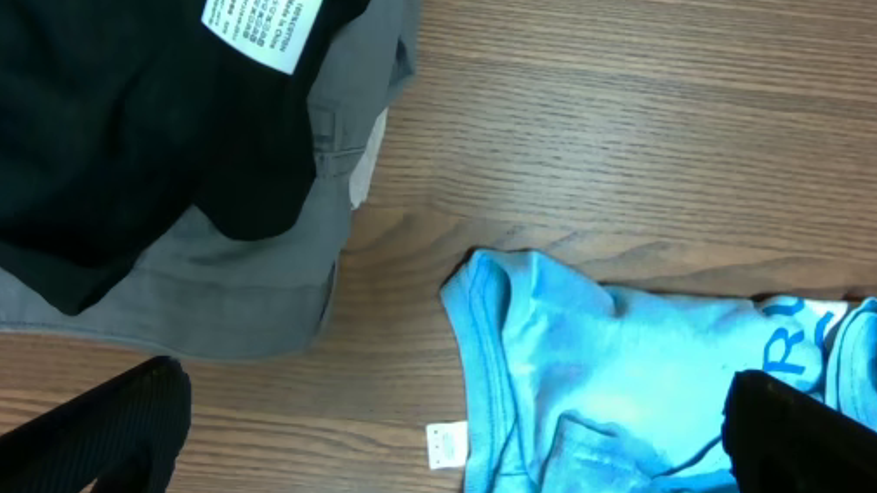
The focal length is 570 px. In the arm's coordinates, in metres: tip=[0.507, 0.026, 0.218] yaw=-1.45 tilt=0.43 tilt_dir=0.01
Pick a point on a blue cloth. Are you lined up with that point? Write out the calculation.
Blue cloth: pixel (603, 363)
Where the gripper would land: (436, 239)
Gap right in the picture ≈ 0.095 m
Gap up in the picture ≈ -0.070 m
Picture right, in the arm's axes = (cos(yaw), sin(yaw)) = (cos(-1.45), sin(-1.45)) = (0.121, -0.993)
Picture up, in the arm's axes = (-sin(yaw), cos(yaw)) = (0.993, 0.121)
Move = gap right × picture right + gap up × picture up = 0.095 × (0.121, -0.993) + (-0.070) × (0.993, 0.121) = (-0.058, -0.103) m
New position = tip + move = (0.507, 0.026) + (-0.058, -0.103) = (0.449, -0.077) m
Length of the move = √((-0.058)² + (-0.103)²) = 0.118 m
Lined up (within 0.02 m)? 0.118 ≥ 0.02, so no
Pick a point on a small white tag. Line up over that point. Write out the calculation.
Small white tag: pixel (263, 4)
Where the gripper would land: (436, 239)
Gap right in the picture ≈ -0.050 m
Gap up in the picture ≈ 0.082 m
Picture right, in the arm's axes = (cos(yaw), sin(yaw)) = (cos(-1.45), sin(-1.45)) = (0.121, -0.993)
Picture up, in the arm's axes = (-sin(yaw), cos(yaw)) = (0.993, 0.121)
Move = gap right × picture right + gap up × picture up = -0.050 × (0.121, -0.993) + 0.082 × (0.993, 0.121) = (0.075, 0.060) m
New position = tip + move = (0.507, 0.026) + (0.075, 0.060) = (0.582, 0.086) m
Length of the move = √(0.075² + 0.060²) = 0.096 m
Already lined up (within 0.02 m)? 0.096 ≥ 0.02, so no
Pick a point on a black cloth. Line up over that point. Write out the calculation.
Black cloth: pixel (94, 120)
Where the gripper would land: (436, 239)
Gap right in the picture ≈ -0.106 m
Gap up in the picture ≈ 0.051 m
Picture right, in the arm's axes = (cos(yaw), sin(yaw)) = (cos(-1.45), sin(-1.45)) = (0.121, -0.993)
Picture up, in the arm's axes = (-sin(yaw), cos(yaw)) = (0.993, 0.121)
Move = gap right × picture right + gap up × picture up = -0.106 × (0.121, -0.993) + 0.051 × (0.993, 0.121) = (0.038, 0.111) m
New position = tip + move = (0.507, 0.026) + (0.038, 0.111) = (0.545, 0.137) m
Length of the move = √(0.038² + 0.111²) = 0.117 m
Already lined up (within 0.02 m)? 0.117 ≥ 0.02, so no
